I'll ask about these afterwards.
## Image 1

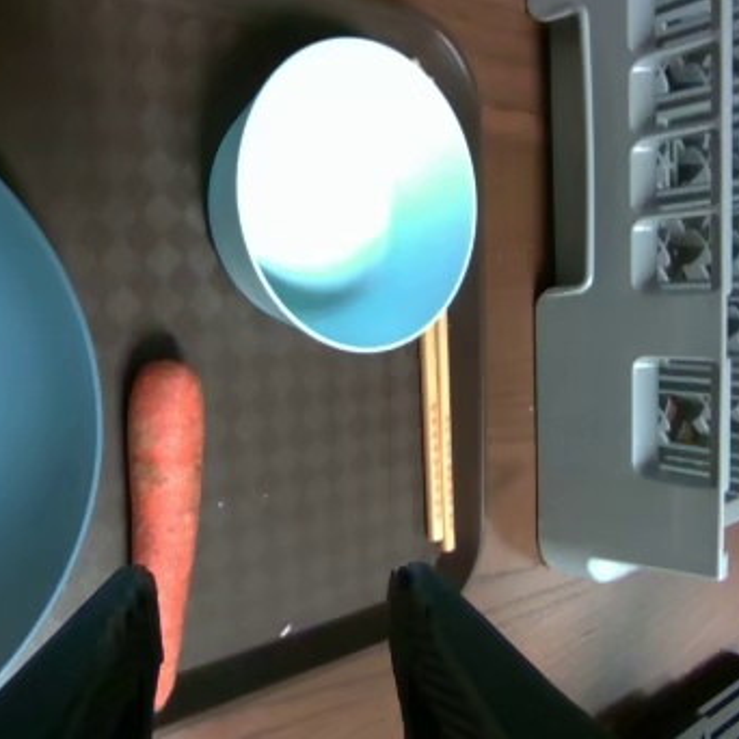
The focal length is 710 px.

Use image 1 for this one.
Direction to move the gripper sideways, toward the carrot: left.
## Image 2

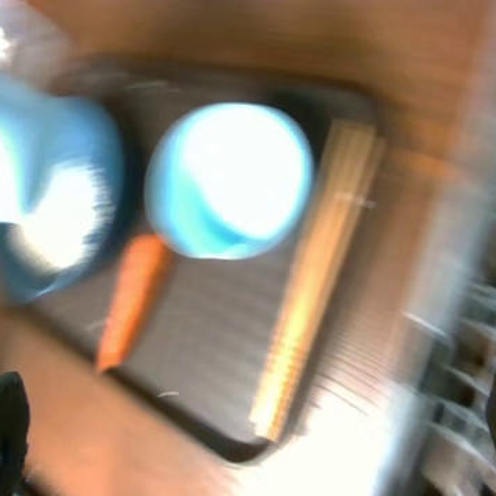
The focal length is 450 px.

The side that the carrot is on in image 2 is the left.
